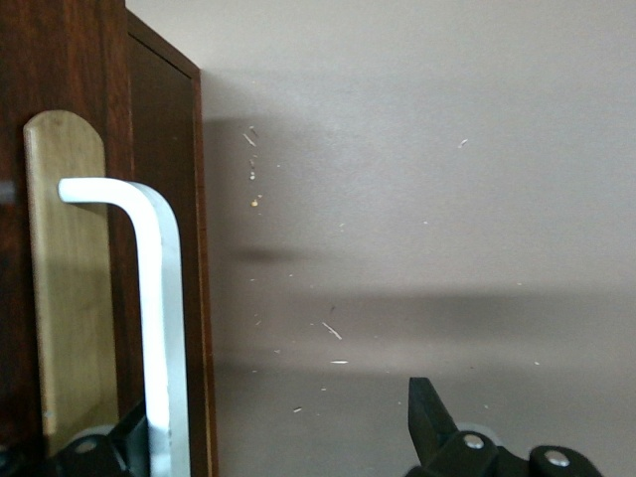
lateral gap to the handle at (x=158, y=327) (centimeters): 3.7 to the left
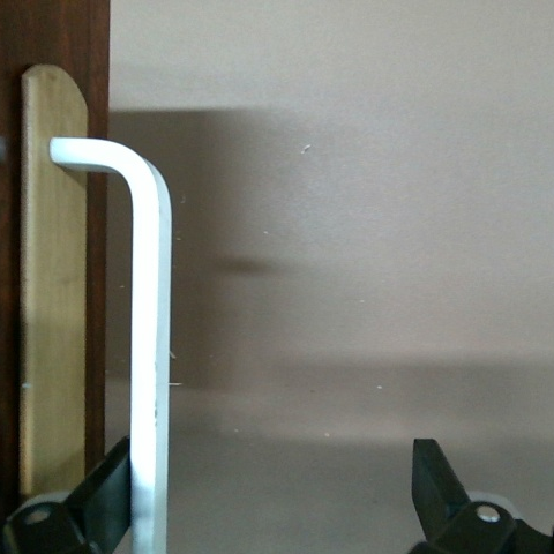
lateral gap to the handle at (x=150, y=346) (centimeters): 3.5 to the left
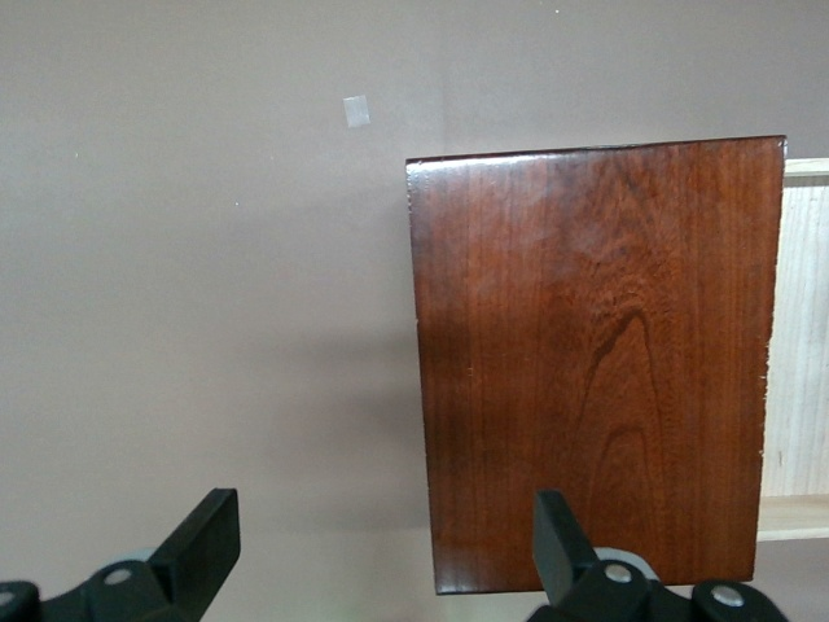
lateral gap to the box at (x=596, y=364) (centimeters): 14.0 to the right
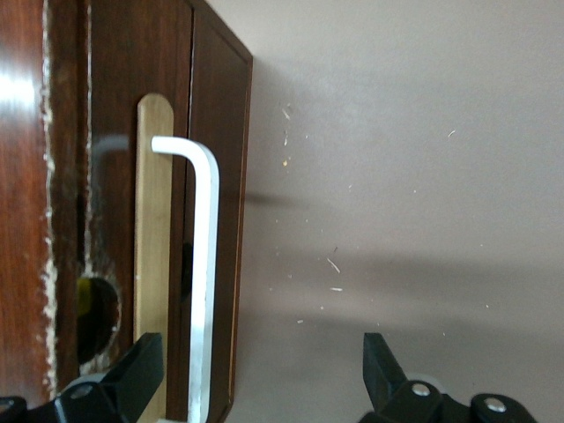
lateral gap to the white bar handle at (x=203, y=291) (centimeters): 2.9 to the left
